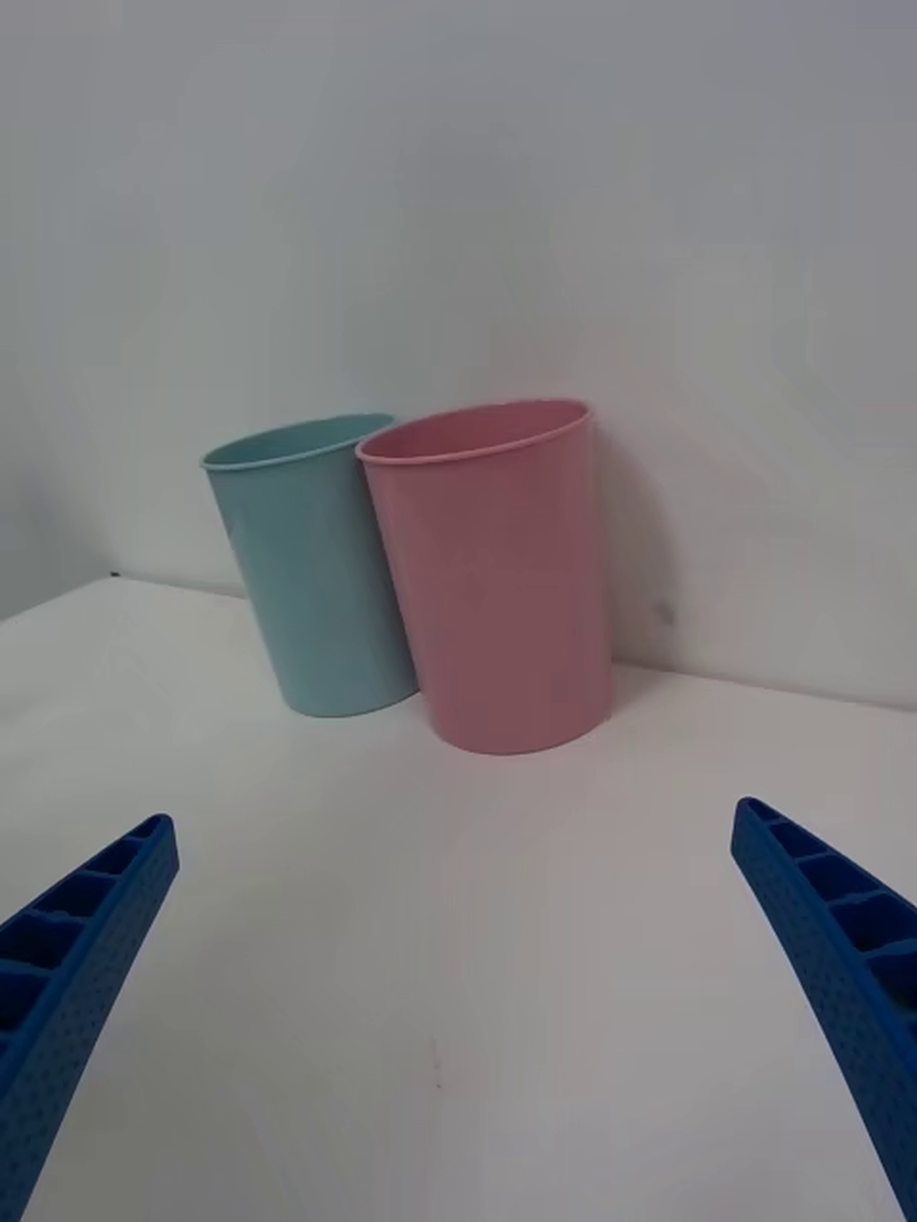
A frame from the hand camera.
Q1. How wide is the pink bin near (495, 548) from the gripper's point of view? (Unit: cm) Digits only.
A1. 14.5

Q2. Which of these is closer to the viewer: the light blue bin near (304, 531) or the pink bin near (495, 548)?
A2. pink bin

Q3. Measure the pink bin near (495, 548) for me, longest side. (Unit: cm) Digits only.
A3. 26.8

